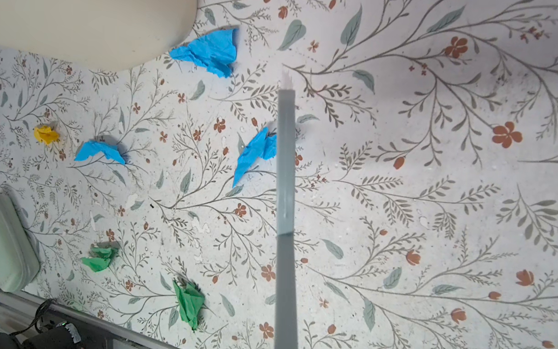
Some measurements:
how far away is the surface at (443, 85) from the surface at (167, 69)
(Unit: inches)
about 13 inches
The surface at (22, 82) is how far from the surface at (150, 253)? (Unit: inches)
about 16 inches
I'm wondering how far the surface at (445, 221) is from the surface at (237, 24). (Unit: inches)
about 11 inches
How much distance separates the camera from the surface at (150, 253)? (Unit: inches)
about 17 inches
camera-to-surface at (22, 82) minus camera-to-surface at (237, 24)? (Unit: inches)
about 9 inches
